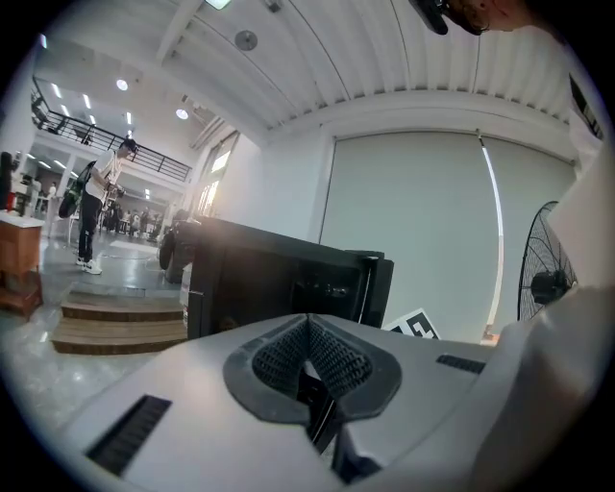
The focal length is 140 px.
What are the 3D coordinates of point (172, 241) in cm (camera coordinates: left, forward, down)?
(195.1, 165.5, -5.5)

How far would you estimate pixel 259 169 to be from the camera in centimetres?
216.1

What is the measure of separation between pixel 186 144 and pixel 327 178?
7526 mm

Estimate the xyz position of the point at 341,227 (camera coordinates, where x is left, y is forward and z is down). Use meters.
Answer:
(-0.374, 1.568, -0.201)

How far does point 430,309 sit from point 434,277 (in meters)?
0.296

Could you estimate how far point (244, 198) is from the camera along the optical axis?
224.7cm

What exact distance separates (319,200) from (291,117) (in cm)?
155.9

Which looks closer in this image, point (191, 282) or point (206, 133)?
point (191, 282)

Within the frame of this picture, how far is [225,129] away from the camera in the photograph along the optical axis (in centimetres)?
419.7

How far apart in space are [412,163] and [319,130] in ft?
4.159

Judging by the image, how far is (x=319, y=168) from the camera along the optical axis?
154.3cm

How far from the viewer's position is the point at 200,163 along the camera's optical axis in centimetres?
500.2

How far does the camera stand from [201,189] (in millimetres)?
4396

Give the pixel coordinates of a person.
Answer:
(95, 202)

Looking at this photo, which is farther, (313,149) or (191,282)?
(313,149)

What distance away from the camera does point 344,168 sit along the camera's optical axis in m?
1.655

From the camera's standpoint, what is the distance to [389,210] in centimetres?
133.2

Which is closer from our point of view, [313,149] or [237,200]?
[313,149]
